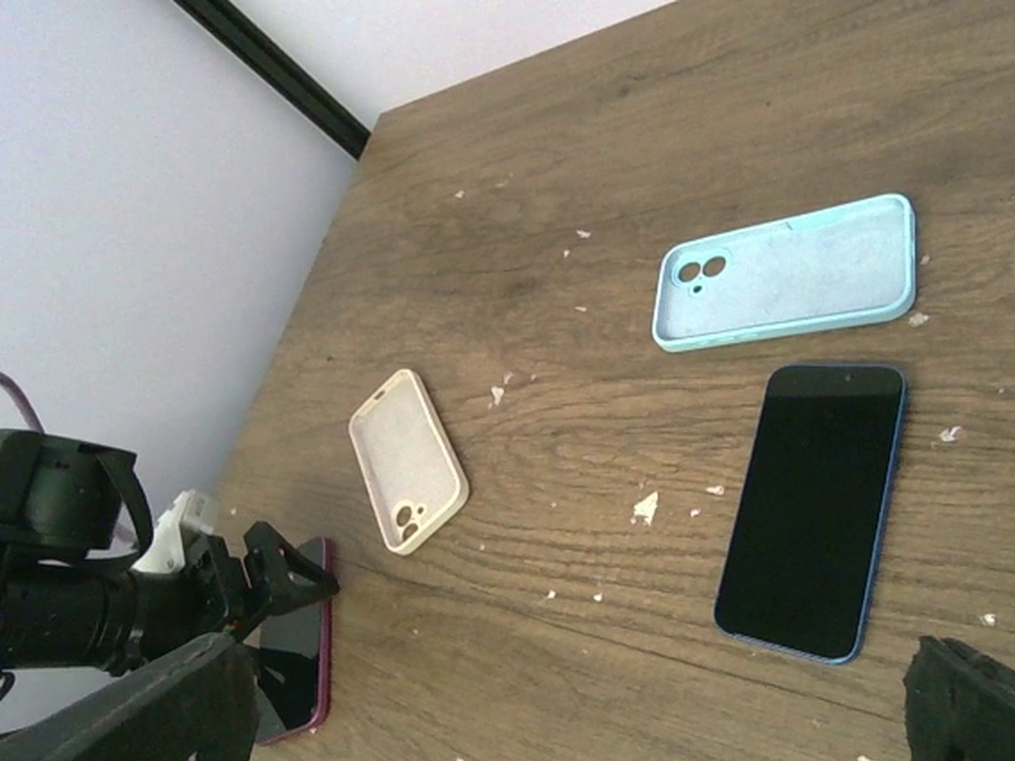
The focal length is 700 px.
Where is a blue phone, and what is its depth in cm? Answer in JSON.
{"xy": [812, 510], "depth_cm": 34.0}
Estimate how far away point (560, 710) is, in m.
0.382
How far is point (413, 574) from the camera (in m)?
0.488
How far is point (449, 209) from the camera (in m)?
0.658
